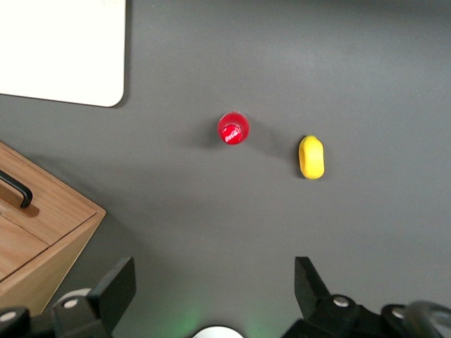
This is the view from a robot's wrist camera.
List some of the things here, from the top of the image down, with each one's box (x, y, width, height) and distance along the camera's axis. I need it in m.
- white board: [0, 0, 125, 106], 0.510 m
- red bottle: [218, 111, 31, 34], 0.366 m
- yellow object: [299, 135, 25, 45], 0.505 m
- wooden drawer box: [0, 143, 105, 172], 0.427 m

